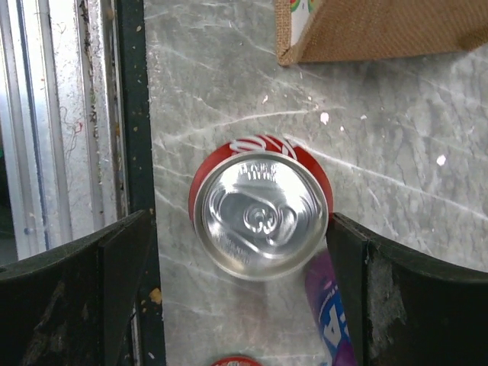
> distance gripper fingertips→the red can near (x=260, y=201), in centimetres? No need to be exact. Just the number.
3
